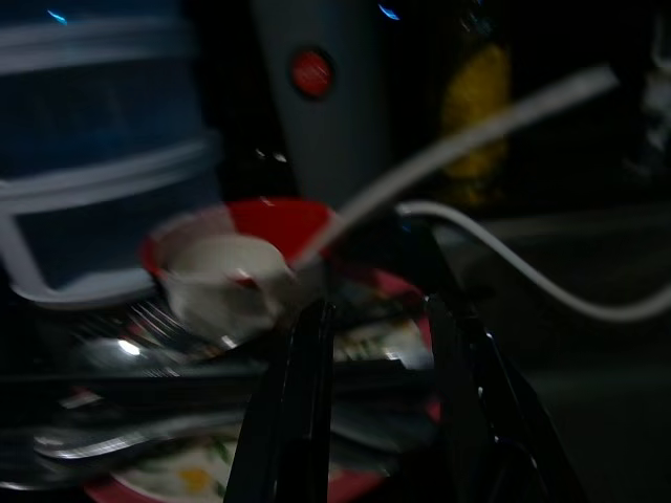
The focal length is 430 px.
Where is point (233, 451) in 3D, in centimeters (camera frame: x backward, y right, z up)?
(-19.3, -4.9, -9.1)

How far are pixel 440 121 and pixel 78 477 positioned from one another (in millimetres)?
434

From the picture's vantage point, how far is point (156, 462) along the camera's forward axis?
0.192 meters

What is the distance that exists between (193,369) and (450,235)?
1.029 feet

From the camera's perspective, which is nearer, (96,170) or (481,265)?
(96,170)

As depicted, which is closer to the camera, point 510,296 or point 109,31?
point 109,31

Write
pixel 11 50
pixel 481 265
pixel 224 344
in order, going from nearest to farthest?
1. pixel 224 344
2. pixel 11 50
3. pixel 481 265

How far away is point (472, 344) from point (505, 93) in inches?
17.07

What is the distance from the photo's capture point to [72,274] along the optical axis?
14.61 inches

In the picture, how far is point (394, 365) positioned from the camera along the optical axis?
0.207 m

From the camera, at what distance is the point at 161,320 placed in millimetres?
286

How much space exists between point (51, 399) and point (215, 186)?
11.35 inches

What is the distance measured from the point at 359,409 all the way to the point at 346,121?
0.286 meters

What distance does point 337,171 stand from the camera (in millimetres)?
420

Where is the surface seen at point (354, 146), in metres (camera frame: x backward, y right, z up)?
(-0.411, 0.014, 0.102)

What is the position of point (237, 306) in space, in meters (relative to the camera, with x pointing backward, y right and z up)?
(-0.215, -0.052, -0.027)

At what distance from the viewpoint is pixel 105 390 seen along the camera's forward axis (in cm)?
21.4

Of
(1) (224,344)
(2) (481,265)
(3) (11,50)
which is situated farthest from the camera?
(2) (481,265)

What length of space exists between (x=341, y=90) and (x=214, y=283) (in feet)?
0.814

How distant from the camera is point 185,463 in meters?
0.190

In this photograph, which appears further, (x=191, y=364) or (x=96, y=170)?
(x=96, y=170)

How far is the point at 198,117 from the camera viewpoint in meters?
0.454

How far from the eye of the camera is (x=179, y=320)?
23.5cm
